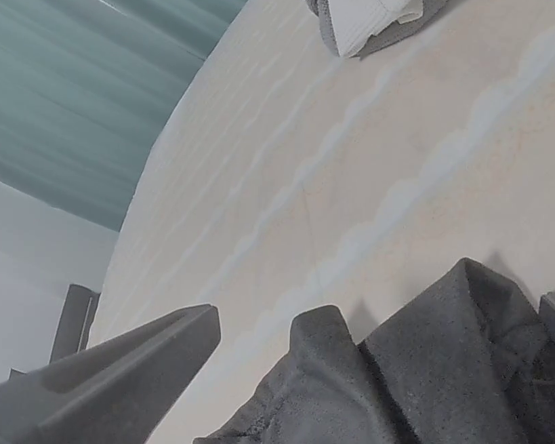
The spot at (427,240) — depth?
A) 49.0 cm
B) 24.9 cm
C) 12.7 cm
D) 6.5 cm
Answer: C
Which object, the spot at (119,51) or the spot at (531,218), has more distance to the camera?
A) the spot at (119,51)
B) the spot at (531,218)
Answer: A
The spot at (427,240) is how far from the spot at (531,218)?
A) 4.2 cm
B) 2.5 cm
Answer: A
